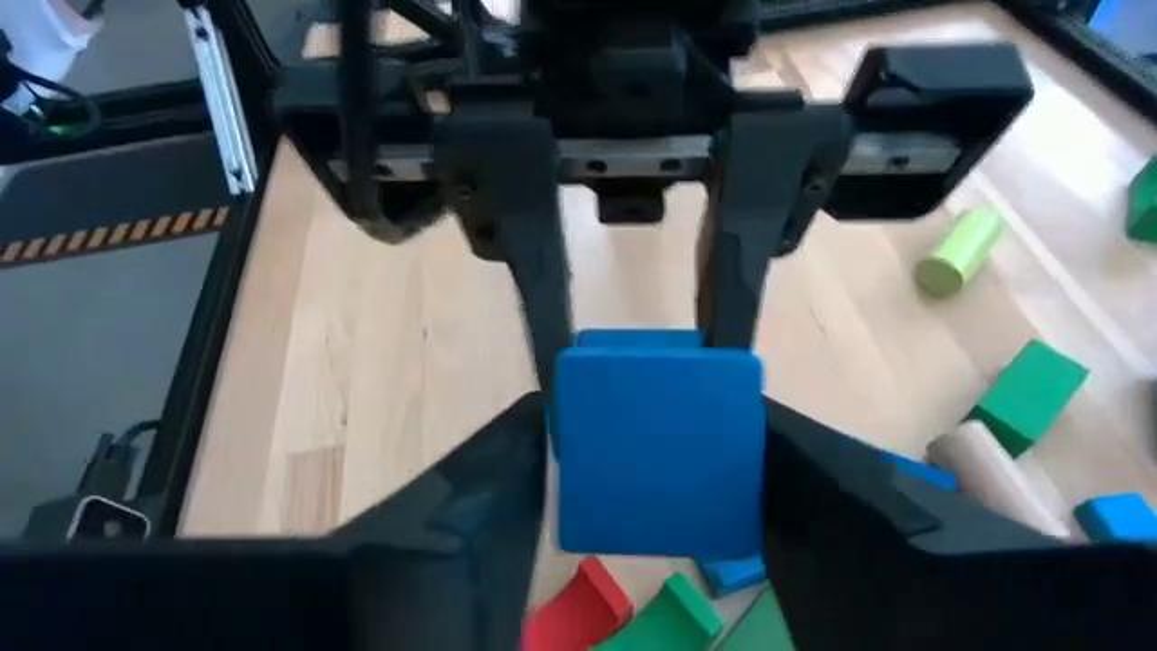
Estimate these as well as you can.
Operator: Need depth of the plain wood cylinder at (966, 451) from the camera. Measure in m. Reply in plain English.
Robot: The plain wood cylinder at (966, 451) is at a depth of 0.292 metres.
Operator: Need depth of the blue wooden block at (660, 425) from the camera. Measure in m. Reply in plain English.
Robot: The blue wooden block at (660, 425) is at a depth of 0.087 metres.
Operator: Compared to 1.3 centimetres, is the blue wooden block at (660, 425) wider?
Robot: yes
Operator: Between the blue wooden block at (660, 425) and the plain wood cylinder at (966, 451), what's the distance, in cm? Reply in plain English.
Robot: From the blue wooden block at (660, 425) to the plain wood cylinder at (966, 451) it is 27.9 centimetres.
